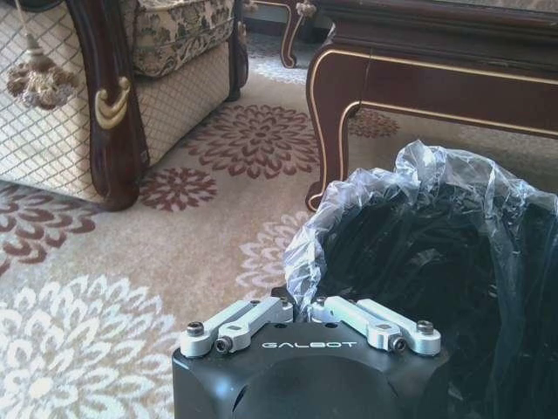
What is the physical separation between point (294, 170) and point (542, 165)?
943 mm

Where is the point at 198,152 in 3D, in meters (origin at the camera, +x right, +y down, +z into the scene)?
(-0.274, -0.206, 1.150)

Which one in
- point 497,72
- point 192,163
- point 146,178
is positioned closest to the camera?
point 497,72

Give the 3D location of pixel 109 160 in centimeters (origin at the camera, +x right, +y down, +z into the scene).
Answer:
(-38.4, -12.1, 76.8)

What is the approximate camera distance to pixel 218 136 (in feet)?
4.106

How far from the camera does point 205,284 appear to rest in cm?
72.3

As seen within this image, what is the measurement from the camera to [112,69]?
2.331 ft

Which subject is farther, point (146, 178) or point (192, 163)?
point (192, 163)

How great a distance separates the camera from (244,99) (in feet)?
5.090

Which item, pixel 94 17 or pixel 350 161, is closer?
pixel 94 17

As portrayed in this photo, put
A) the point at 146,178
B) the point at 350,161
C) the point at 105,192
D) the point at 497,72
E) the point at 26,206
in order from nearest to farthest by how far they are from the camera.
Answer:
the point at 497,72 → the point at 105,192 → the point at 26,206 → the point at 146,178 → the point at 350,161

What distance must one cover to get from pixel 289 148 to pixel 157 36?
0.561 m

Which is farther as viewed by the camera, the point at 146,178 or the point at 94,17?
the point at 146,178

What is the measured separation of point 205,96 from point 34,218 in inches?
26.07

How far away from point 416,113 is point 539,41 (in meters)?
0.224

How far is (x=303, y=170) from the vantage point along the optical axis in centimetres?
111.0

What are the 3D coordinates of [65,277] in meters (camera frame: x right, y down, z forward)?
(-0.445, 0.131, 0.707)

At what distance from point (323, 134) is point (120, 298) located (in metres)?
0.561

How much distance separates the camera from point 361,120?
1467 mm

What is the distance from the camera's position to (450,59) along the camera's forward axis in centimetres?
64.7

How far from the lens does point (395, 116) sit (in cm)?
153.0

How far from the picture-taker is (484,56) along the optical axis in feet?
2.060

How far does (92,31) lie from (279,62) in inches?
61.45
